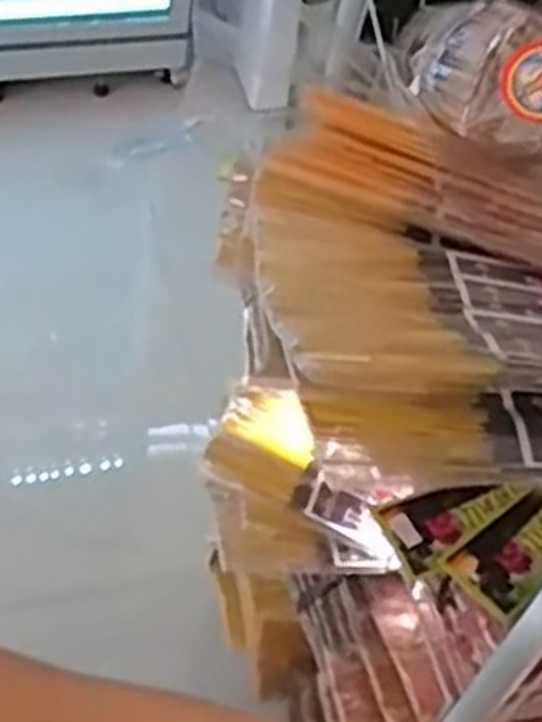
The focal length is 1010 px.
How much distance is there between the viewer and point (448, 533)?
675 mm

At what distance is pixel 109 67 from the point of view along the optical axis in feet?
6.86

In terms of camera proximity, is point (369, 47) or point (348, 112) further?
point (369, 47)

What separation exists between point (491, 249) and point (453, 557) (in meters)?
0.21

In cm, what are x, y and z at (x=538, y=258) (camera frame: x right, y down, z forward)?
(14.6, -5.6, 56.1)

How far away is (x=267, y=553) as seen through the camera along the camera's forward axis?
931 mm

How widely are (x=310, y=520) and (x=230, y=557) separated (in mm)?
81

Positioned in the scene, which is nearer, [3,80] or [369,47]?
[369,47]

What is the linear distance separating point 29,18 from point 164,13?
0.913 ft

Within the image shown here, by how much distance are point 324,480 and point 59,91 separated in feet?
4.74

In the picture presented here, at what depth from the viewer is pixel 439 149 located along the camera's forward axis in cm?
56.7

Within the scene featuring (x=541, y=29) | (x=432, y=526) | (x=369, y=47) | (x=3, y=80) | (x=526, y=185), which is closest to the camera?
(x=541, y=29)

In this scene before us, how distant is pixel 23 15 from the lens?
1982mm

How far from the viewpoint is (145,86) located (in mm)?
2171

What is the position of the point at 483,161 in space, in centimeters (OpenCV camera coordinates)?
(11.7, -11.0, 55.8)

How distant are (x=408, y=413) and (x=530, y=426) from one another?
0.06m

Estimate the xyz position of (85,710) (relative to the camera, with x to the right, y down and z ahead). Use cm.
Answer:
(-6.2, 11.5, 34.1)

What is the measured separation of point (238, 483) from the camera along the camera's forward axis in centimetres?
95.7

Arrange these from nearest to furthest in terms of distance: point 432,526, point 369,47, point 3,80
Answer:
1. point 432,526
2. point 369,47
3. point 3,80

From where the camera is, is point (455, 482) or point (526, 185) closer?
point (526, 185)

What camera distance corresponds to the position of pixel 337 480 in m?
0.96

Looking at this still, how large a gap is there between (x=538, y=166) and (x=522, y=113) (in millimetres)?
87

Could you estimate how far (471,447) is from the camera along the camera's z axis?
480mm
